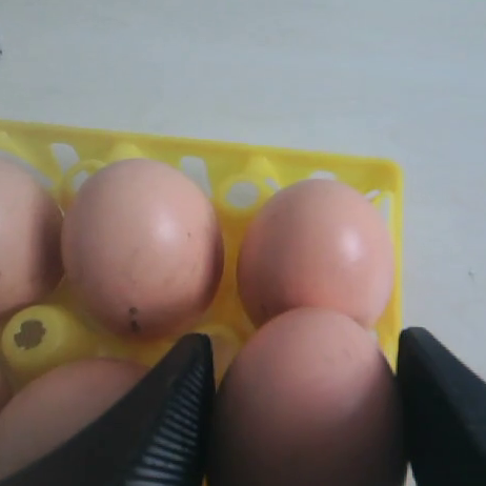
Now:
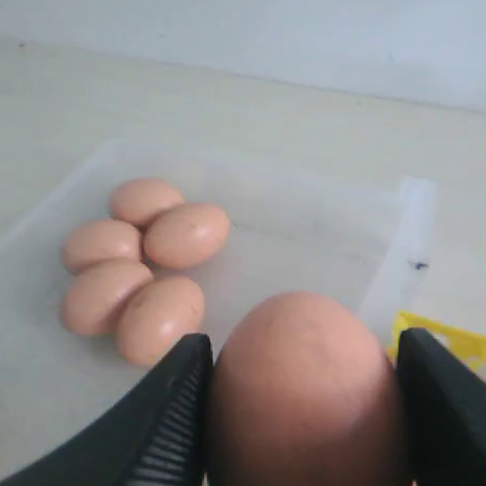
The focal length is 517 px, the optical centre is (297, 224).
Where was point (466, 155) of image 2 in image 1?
out of view
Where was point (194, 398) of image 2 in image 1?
on the gripper
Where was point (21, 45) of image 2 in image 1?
out of view
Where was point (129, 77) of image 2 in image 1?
out of view
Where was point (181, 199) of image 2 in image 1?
out of view
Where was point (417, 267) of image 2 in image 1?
out of view
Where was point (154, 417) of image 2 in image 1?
on the gripper
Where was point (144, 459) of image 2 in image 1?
on the gripper
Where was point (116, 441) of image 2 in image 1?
on the gripper
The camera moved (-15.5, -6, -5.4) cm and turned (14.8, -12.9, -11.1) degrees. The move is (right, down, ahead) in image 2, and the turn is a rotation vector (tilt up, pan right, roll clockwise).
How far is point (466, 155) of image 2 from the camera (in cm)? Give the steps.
Match in image 1: out of view, so can't triangulate
Depth by eye ≈ 41.4 cm
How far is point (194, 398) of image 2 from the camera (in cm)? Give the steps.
Match in image 1: it moves with the camera, so can't triangulate
Depth by eye ≈ 10.1 cm
